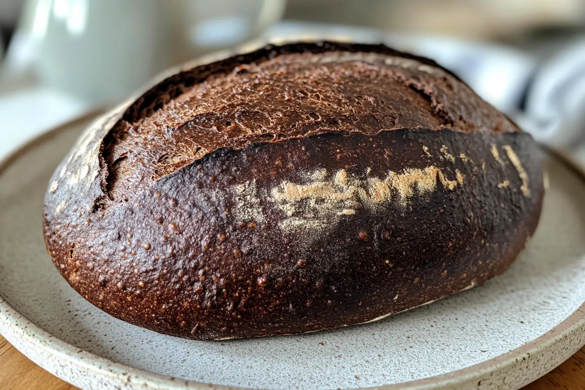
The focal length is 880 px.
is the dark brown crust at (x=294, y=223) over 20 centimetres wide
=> No.
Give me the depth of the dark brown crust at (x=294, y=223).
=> About 37.5 centimetres.
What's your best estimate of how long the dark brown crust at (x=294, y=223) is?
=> About 21.5 centimetres.
